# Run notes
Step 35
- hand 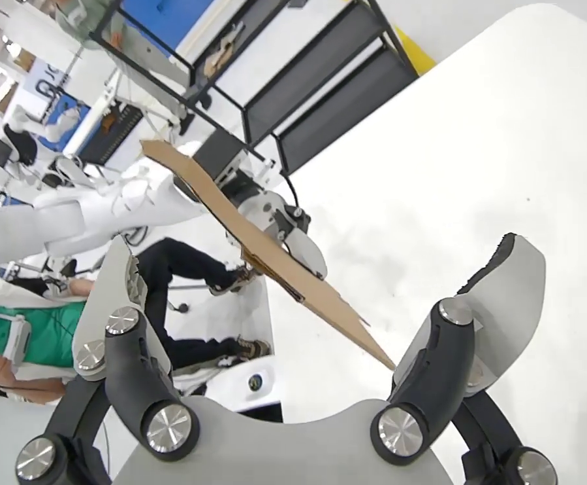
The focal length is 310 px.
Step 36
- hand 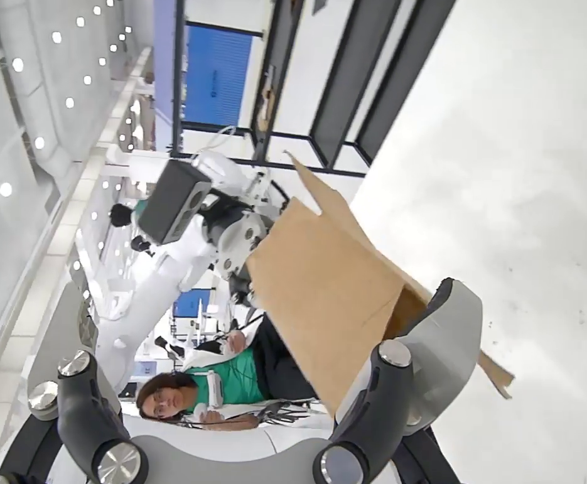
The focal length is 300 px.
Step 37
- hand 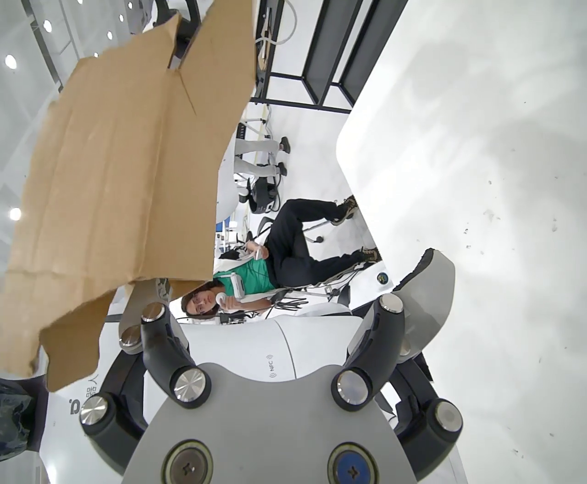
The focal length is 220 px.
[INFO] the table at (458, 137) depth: 10.9 inches
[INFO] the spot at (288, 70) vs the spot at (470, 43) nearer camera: the spot at (470, 43)
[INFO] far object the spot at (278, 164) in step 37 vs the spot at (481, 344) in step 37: the spot at (278, 164) in step 37
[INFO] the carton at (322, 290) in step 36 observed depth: 7.3 inches
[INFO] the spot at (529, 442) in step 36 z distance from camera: 12.2 inches
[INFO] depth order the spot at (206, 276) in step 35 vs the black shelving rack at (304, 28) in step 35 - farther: the black shelving rack at (304, 28) in step 35
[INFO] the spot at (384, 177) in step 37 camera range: 16.2 inches
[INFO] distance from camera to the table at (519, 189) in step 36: 13.6 inches
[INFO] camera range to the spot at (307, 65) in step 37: 44.3 inches
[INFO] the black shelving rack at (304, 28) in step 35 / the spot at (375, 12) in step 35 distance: 48.8 inches
